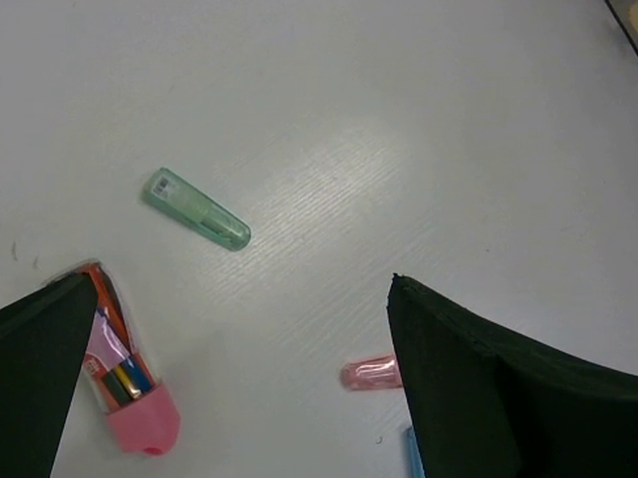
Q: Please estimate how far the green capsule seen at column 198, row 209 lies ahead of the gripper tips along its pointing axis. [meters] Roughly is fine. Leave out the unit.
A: 0.17
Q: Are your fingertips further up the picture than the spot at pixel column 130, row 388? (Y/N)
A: Y
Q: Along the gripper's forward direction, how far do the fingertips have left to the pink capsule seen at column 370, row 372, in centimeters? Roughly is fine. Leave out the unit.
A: 8
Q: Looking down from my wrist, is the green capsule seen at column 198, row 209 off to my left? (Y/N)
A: Y
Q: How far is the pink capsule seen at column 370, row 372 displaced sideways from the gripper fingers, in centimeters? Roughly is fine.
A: 9 right
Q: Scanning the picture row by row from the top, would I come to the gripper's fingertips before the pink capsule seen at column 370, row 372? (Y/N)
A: Y
